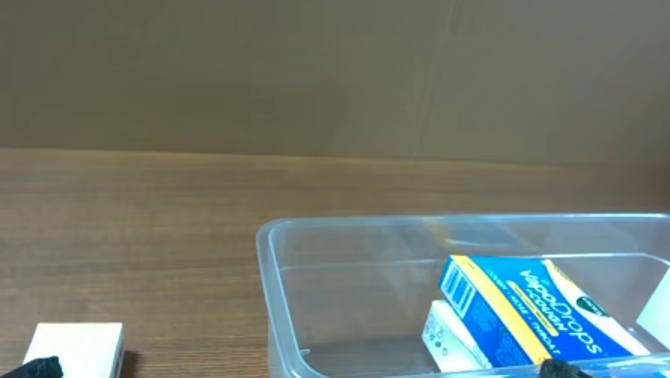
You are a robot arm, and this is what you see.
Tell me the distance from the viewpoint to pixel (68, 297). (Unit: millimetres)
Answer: 348
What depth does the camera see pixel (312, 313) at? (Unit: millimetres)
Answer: 326
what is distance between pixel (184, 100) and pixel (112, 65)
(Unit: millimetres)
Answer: 86
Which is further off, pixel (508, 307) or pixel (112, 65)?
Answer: pixel (112, 65)
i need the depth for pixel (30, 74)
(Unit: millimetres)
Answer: 520
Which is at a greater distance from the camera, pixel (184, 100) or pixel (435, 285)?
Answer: pixel (184, 100)
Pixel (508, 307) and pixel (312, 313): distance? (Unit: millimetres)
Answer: 123
